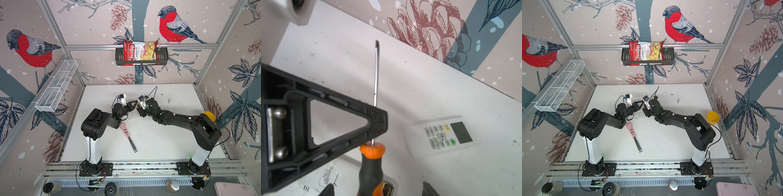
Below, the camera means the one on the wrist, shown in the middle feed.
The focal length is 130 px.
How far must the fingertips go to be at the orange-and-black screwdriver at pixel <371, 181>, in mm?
Approximately 7 mm.
